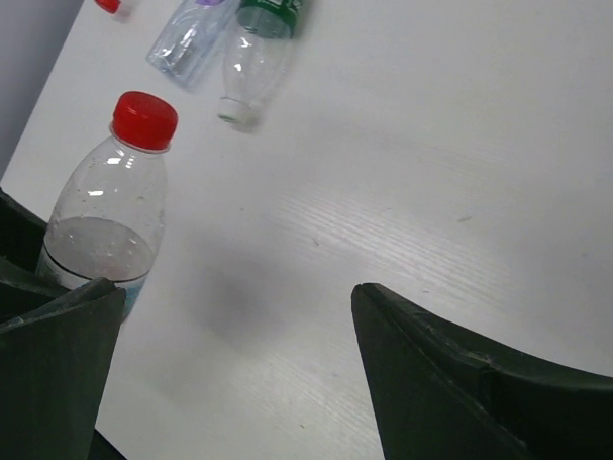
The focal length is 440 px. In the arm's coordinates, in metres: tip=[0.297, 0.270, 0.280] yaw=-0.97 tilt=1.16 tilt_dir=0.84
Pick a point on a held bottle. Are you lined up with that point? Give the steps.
Held bottle: pixel (112, 209)
Where the gripper would land, going straight down: (382, 316)
Error right in the picture ≈ -0.096 m
Error up in the picture ≈ 0.049 m
Picture right, in the arm's axes = (cos(yaw), sin(yaw)) = (cos(-0.97), sin(-0.97)) = (0.565, -0.825)
Picture up, in the arm's axes = (-sin(yaw), cos(yaw)) = (0.825, 0.565)
Move = error right × picture right + error up × picture up = -0.096 × (0.565, -0.825) + 0.049 × (0.825, 0.565) = (-0.014, 0.107) m
Goal = tip + move = (0.297, 0.270) + (-0.014, 0.107) = (0.283, 0.377) m
Distance to move = √((-0.014)² + 0.107²) = 0.108 m
Lined up (within 0.02 m)? 0.108 ≥ 0.02, so no
